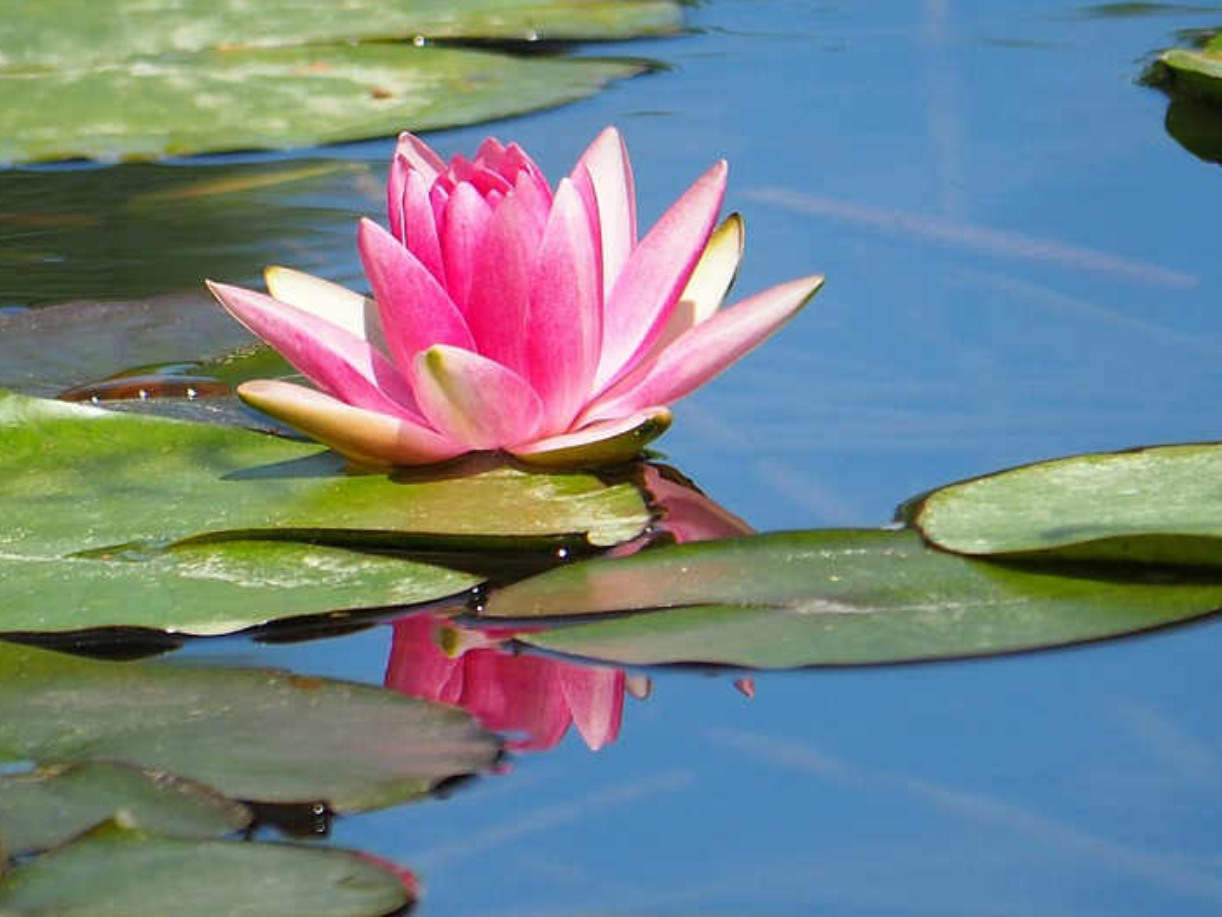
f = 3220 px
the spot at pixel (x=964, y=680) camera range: 52.3 cm
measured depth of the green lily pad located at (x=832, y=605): 53.6 cm
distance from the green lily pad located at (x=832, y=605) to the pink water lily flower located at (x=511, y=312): 9.3 cm
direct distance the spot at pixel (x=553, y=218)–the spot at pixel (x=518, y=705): 10.0 cm
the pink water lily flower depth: 58.8 cm
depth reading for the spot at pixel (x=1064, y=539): 53.6 cm
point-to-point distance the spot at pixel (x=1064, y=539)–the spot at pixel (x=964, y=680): 3.1 cm
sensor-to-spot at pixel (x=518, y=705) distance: 52.7 cm
